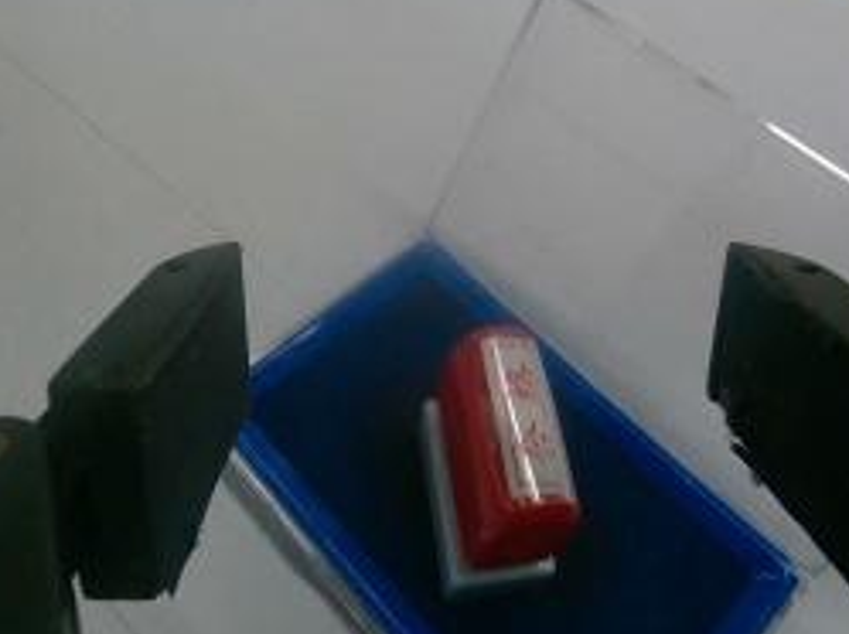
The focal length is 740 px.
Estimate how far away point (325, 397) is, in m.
0.198
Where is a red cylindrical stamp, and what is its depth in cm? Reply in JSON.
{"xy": [519, 512], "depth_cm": 15.5}
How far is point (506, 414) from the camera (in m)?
0.167
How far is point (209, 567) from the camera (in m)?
0.186
